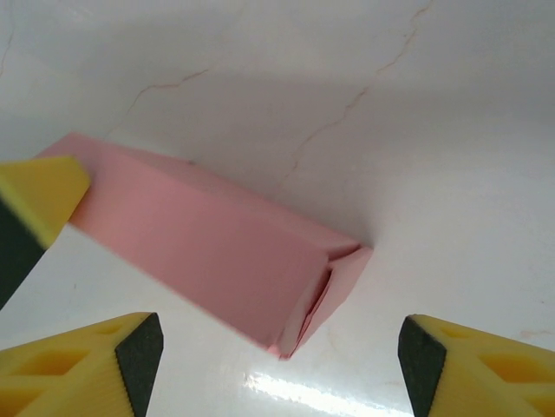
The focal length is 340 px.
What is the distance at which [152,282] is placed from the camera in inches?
11.15

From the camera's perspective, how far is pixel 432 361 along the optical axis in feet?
0.251

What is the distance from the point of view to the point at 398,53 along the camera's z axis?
0.210 meters

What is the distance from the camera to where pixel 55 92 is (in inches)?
13.33

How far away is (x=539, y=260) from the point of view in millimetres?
179

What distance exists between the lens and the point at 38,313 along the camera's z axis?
1.124 feet

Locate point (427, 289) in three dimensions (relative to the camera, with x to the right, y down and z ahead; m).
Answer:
(0.089, 0.048, 0.200)

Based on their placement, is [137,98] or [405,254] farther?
[137,98]

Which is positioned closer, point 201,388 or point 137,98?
point 201,388

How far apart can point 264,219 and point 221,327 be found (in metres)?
0.158

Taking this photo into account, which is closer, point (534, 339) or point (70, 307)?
point (534, 339)

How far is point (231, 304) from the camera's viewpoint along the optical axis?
114 millimetres

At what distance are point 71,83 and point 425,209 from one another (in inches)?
13.33

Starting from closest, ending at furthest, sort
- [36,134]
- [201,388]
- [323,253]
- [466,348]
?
[466,348], [323,253], [201,388], [36,134]

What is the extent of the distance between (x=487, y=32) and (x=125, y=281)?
1.039 feet

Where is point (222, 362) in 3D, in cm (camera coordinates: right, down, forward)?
(-4.0, 11.5, 25.4)

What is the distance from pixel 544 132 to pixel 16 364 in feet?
0.770

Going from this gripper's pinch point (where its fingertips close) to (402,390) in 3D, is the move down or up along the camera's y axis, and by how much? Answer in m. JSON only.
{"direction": "down", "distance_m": 0.076}

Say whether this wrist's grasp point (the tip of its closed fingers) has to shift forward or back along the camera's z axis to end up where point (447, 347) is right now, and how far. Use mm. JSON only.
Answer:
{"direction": "back", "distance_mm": 23}

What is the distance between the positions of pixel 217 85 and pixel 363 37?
112 millimetres

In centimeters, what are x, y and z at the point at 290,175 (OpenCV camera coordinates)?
(1.0, -2.3, 23.6)

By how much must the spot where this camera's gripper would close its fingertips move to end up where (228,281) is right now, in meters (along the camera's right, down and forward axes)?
(-0.018, -0.009, 0.024)

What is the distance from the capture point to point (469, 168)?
0.193 metres

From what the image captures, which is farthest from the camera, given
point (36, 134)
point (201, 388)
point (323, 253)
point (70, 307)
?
point (36, 134)

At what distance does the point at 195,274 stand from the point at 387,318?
13.7 centimetres

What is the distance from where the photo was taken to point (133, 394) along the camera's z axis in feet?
0.260

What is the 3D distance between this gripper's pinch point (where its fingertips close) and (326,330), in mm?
141
